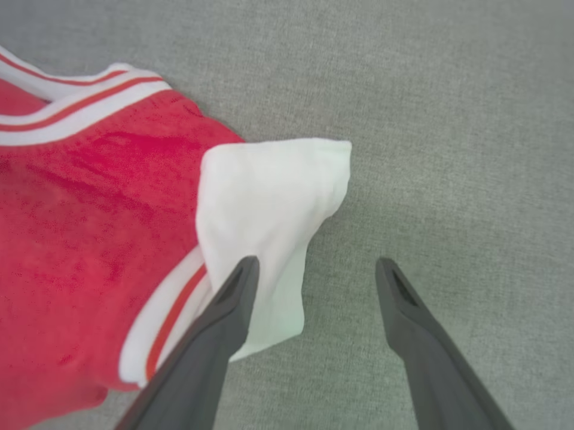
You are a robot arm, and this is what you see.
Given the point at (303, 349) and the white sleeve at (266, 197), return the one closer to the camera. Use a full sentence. Of the point at (303, 349) and the white sleeve at (266, 197), the camera is closer to the white sleeve at (266, 197).
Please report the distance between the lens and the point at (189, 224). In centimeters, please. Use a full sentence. From the viewpoint of this photo, the point at (189, 224) is 14.4 cm away.
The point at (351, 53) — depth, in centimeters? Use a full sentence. The range from the camera to the point at (351, 53) is 17.9 cm.
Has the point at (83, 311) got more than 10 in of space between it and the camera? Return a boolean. false
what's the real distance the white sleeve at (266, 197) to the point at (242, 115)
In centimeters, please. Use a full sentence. The distance from the white sleeve at (266, 197) to the point at (242, 115) is 6.8 cm.
